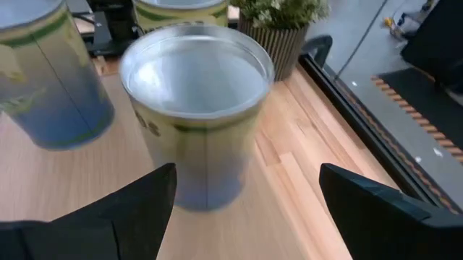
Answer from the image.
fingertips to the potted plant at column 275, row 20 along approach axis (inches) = 13
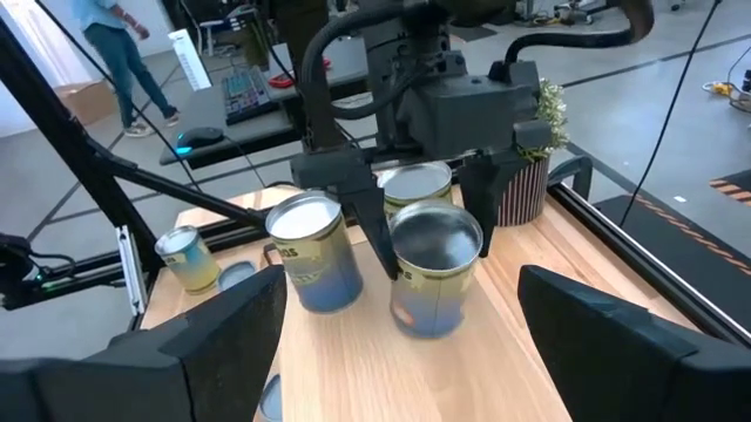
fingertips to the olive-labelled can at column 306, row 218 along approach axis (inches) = 8
